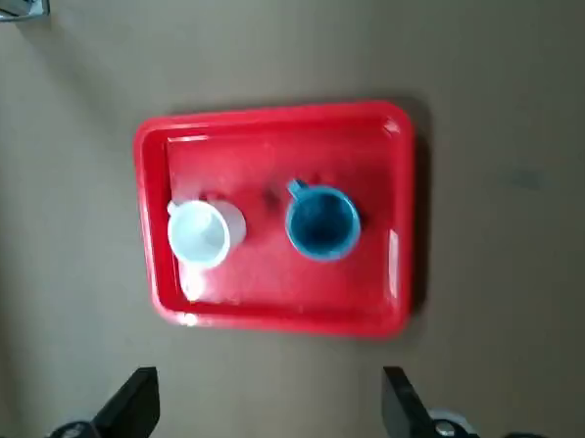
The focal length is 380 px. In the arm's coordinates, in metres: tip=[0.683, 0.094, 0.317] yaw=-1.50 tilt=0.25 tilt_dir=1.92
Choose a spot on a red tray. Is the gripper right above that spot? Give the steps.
Red tray: at (402, 226)
Where the gripper would land: (344, 246)
Offset right in the image ≈ 0.058 m
Offset up in the image ≈ 0.016 m
Image right, in the arm's axes = (cos(yaw), sin(yaw)) = (cos(-1.50), sin(-1.50)) = (0.071, -0.997)
Image up, in the arm's axes = (-sin(yaw), cos(yaw)) = (0.997, 0.071)
Move = offset right × image right + offset up × image up = 0.058 × (0.071, -0.997) + 0.016 × (0.997, 0.071) = (0.020, -0.057) m
Target = tip + move = (0.683, 0.094) + (0.020, -0.057) = (0.703, 0.037) m
Distance to move = √(0.020² + (-0.057)²) = 0.060 m
Lined up (within 0.02 m)? 0.060 ≥ 0.02, so no
